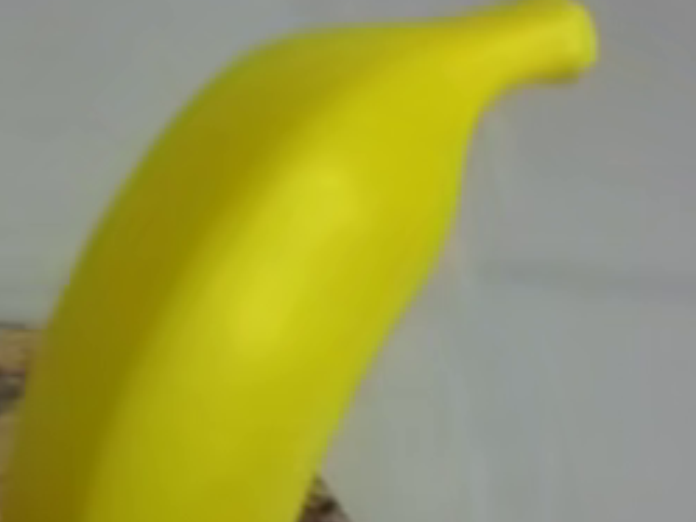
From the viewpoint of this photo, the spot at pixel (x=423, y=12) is 0.53 meters away.
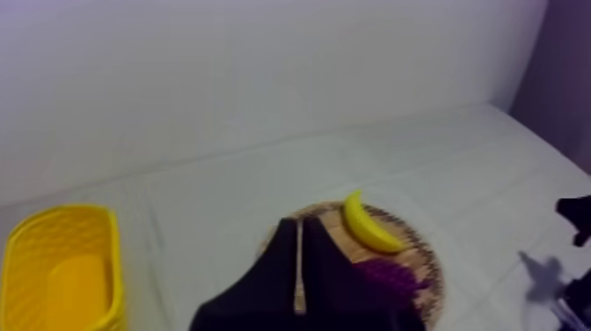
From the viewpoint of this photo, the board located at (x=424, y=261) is 0.58 meters away.
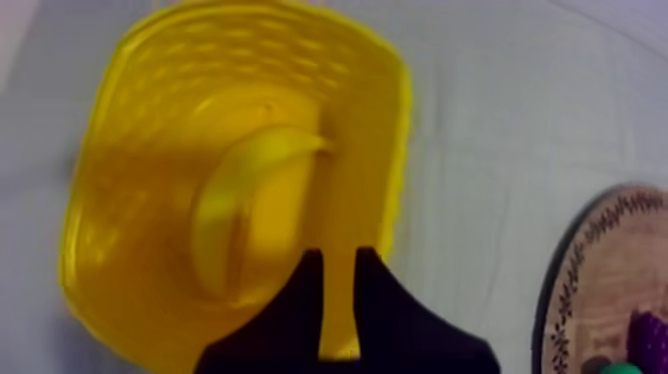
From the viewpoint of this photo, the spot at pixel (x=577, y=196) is 0.34 meters away.
